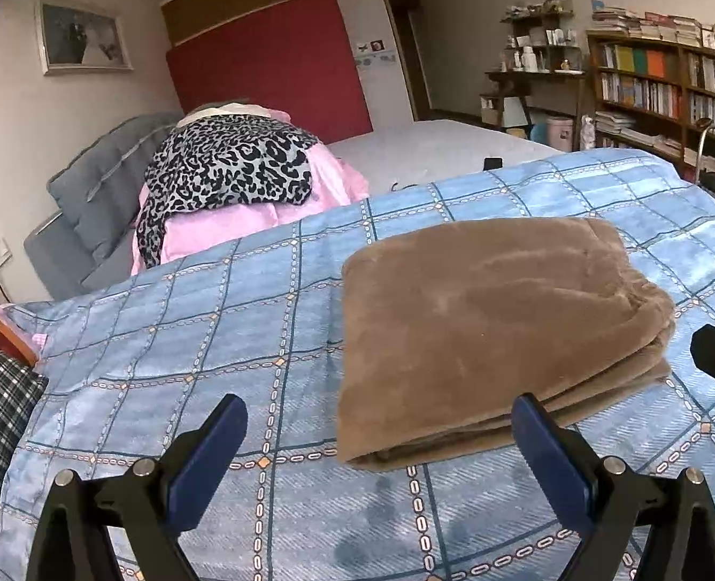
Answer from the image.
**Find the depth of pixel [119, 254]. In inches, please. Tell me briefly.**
Close to 42.5 inches.

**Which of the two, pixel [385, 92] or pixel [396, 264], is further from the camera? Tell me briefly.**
Probably pixel [385, 92].

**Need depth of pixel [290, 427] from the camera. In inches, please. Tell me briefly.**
Approximately 11.7 inches.

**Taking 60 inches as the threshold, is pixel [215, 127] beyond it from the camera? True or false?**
False.

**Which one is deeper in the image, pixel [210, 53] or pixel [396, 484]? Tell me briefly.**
Pixel [210, 53] is the more distant one.

